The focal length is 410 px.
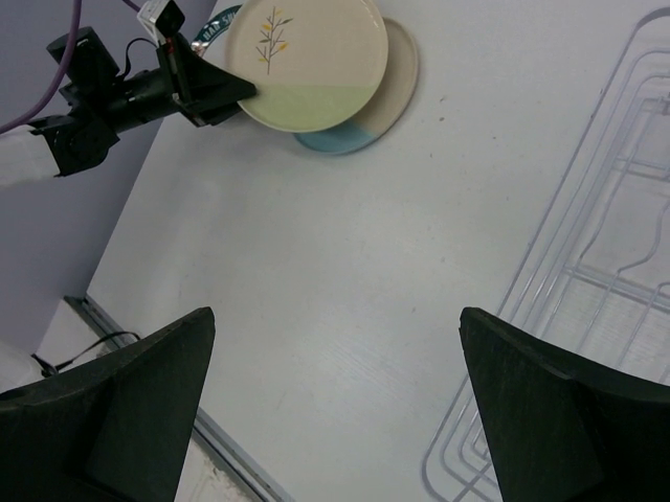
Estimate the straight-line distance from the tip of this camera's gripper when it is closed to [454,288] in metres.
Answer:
0.318

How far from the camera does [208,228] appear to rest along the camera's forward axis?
2.175 feet

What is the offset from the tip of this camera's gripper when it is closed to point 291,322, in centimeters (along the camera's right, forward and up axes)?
(-6.2, 39.1, -6.7)

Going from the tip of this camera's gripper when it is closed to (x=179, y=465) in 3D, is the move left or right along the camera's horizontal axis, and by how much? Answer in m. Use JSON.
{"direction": "left", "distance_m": 0.044}

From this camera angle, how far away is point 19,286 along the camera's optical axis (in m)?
0.768

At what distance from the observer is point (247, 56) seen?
537mm

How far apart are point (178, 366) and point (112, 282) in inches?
29.80

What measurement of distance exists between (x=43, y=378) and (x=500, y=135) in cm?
65.3

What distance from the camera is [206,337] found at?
0.141 m

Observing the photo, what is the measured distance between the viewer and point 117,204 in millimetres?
845

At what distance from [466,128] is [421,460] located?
367 mm

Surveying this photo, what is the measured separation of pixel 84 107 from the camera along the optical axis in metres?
0.479

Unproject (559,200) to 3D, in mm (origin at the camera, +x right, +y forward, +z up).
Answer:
(218, 408, 53)

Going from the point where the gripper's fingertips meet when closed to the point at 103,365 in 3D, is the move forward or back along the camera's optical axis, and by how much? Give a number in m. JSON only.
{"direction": "back", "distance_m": 0.056}

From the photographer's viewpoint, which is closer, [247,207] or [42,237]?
[247,207]

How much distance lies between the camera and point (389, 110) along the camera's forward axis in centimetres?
53.2

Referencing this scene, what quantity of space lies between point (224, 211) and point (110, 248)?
30.9 cm

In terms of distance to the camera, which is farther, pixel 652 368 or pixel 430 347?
pixel 430 347

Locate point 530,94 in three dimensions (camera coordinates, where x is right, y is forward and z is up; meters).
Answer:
(0.207, 0.445, 0.174)

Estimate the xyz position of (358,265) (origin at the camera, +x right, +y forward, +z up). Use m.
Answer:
(0.022, 0.508, -0.014)

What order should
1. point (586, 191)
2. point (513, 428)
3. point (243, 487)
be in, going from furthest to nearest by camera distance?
point (243, 487)
point (586, 191)
point (513, 428)

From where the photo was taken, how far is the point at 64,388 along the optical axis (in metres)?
0.078

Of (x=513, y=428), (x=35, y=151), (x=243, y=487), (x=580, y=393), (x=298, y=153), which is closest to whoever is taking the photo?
(x=580, y=393)

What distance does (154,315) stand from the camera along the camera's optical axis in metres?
0.686

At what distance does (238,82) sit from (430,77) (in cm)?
24.1

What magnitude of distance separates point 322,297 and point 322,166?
0.597 feet

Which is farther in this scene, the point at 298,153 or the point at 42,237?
the point at 42,237
